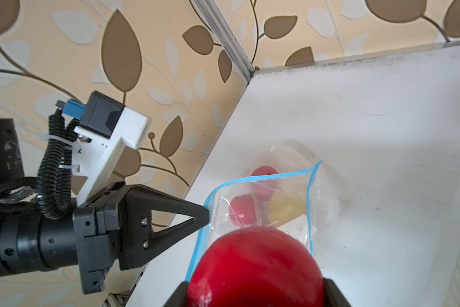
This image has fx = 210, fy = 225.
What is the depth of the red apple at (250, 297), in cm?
7.9
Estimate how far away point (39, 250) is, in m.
0.170
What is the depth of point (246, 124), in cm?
58.4
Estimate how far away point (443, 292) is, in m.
0.172
